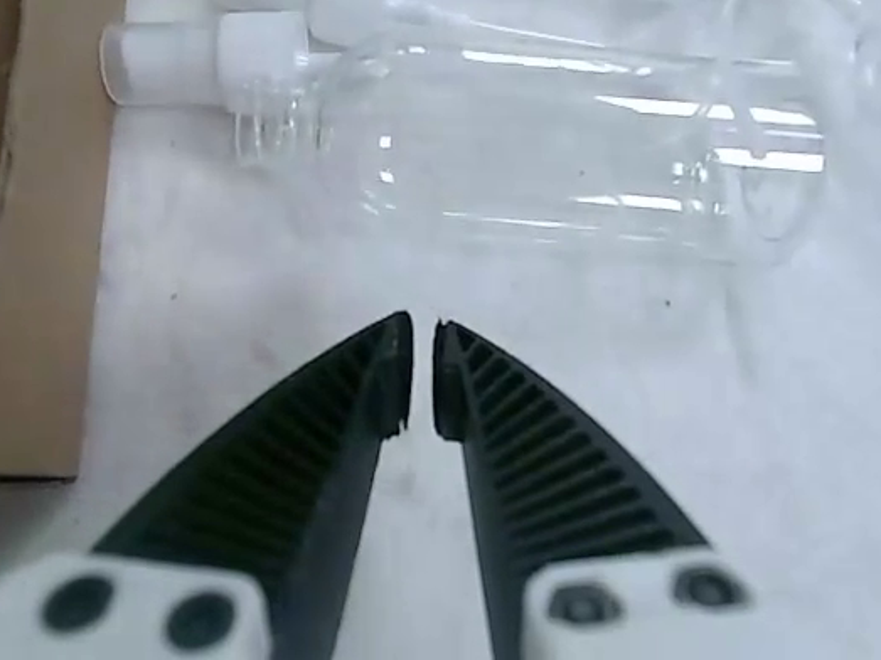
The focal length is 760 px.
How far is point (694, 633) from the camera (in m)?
0.07
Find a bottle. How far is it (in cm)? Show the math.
Position in the image: (440, 142)
Edge pixels: (237, 126), (824, 165)
Size in pixels = sqrt((824 - 237)**2 + (165 - 126)**2) = 588 px
True size ~ 14.6 cm
Depth = focal length * true size / size in pixels = 760 * 14.6 / 588 = 18.9 cm
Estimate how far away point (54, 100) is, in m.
0.14
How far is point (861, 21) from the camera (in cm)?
20.9
